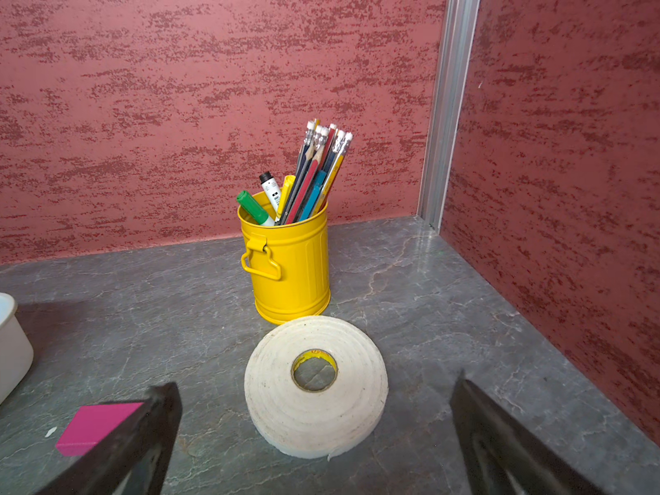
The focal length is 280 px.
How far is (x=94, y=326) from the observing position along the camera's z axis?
30.1 cm

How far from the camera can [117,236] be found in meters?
0.45

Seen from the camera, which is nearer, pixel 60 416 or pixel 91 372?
pixel 60 416

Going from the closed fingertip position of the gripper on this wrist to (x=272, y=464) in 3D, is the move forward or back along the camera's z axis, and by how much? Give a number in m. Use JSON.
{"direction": "forward", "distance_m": 0.102}

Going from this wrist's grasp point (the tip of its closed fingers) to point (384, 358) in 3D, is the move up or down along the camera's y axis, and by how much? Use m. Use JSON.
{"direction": "down", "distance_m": 0.048}

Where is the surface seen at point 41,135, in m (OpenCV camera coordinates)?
(-0.401, -0.145, 0.356)

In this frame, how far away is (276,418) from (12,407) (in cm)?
23.2

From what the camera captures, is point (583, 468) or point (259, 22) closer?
point (583, 468)

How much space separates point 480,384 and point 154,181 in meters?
0.48

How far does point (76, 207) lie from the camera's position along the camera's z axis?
41.1cm

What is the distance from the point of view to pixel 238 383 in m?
0.25

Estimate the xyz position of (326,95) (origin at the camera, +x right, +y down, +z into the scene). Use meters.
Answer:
(-0.006, -0.213, 0.413)

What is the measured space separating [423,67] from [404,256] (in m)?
0.27

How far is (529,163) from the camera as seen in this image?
33.9 cm

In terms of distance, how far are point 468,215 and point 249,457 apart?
423 millimetres

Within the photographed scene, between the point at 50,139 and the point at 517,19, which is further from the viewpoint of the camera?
the point at 50,139

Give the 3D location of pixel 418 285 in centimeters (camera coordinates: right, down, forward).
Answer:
(10.9, 4.3, 35.4)

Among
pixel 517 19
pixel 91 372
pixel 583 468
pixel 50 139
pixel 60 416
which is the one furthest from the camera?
pixel 50 139

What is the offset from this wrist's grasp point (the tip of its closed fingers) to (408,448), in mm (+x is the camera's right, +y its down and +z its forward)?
(61, 86, 111)

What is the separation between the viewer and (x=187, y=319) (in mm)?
311

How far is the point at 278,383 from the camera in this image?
0.24 metres

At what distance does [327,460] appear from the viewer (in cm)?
20.0

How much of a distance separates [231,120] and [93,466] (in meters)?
0.42

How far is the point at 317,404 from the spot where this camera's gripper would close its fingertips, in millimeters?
143

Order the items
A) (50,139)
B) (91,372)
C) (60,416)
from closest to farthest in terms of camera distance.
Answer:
(60,416) < (91,372) < (50,139)

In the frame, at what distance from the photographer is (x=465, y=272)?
0.37 meters

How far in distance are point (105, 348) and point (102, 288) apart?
0.12 m
